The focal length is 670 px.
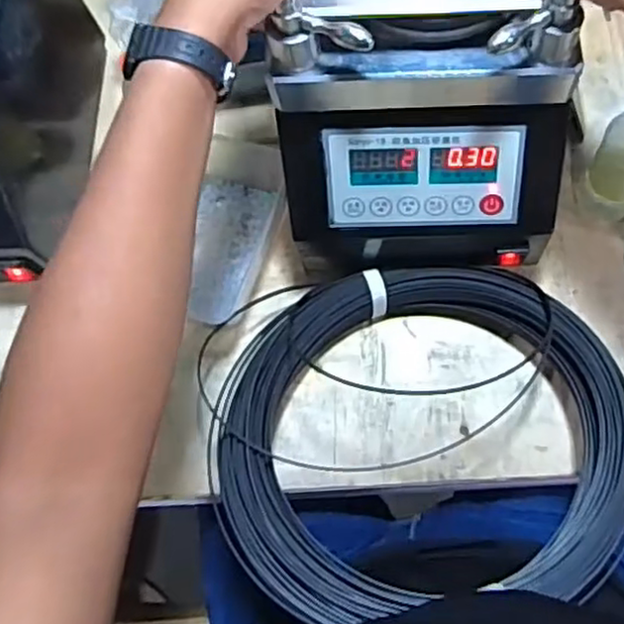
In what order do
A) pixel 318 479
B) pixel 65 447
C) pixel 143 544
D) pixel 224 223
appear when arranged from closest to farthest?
pixel 65 447
pixel 318 479
pixel 224 223
pixel 143 544

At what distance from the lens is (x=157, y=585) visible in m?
1.39

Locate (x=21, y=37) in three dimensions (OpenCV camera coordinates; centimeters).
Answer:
(-27.8, -26.8, 67.3)

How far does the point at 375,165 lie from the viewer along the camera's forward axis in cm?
51.2

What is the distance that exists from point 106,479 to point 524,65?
36.0 centimetres

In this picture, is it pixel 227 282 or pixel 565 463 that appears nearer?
pixel 565 463

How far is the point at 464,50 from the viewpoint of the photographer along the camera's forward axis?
0.43 meters

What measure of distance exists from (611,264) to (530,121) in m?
0.21

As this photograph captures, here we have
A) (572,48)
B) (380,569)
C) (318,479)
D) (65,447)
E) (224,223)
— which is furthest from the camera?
(224,223)

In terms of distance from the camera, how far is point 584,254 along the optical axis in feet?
2.05

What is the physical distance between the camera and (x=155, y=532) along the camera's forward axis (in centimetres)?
139.5

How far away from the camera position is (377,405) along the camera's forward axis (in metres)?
0.62

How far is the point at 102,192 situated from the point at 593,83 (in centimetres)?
56.4

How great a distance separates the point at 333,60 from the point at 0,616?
1.172 feet

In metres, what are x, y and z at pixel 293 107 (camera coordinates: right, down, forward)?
(-0.017, -0.205, 0.663)

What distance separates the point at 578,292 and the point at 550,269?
0.114ft

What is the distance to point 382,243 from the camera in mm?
605

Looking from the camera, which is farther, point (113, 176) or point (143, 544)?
point (143, 544)

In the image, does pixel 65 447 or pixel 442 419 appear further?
pixel 442 419

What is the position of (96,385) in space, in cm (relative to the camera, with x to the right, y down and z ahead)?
(-10.2, 3.4, 34.6)

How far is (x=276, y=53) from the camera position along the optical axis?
440 mm

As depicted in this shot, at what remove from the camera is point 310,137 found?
0.50 m

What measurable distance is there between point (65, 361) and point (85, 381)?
14 mm
